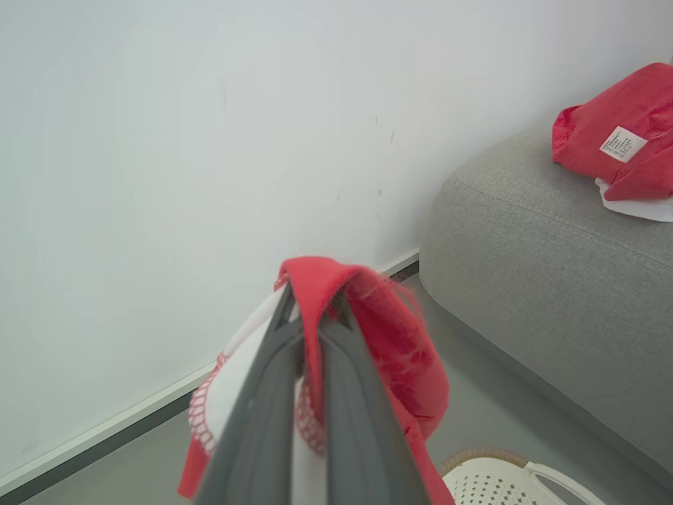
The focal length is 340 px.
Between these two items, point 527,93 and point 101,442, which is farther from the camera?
point 527,93

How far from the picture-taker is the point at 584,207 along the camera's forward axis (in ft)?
1.36

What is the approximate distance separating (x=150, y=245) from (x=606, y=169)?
1.796ft

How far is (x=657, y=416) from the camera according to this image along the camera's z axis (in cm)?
36.8

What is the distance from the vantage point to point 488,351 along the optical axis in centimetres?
55.9

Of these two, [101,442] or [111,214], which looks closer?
[111,214]

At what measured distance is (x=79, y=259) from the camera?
1.292ft

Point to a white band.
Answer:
[226,385]

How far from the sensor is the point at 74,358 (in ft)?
1.45

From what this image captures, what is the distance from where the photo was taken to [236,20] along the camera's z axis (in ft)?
1.29

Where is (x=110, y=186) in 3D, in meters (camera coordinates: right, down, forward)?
(-0.267, -0.078, 0.383)

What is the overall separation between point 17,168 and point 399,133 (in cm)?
55.3

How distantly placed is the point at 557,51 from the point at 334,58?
1.948ft

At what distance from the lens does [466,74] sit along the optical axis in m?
0.66

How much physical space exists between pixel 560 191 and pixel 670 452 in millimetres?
317

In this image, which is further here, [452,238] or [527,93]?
[527,93]

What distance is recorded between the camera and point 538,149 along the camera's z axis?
1.668 ft

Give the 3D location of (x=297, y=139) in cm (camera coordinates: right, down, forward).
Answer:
(-5.7, -16.7, 50.8)
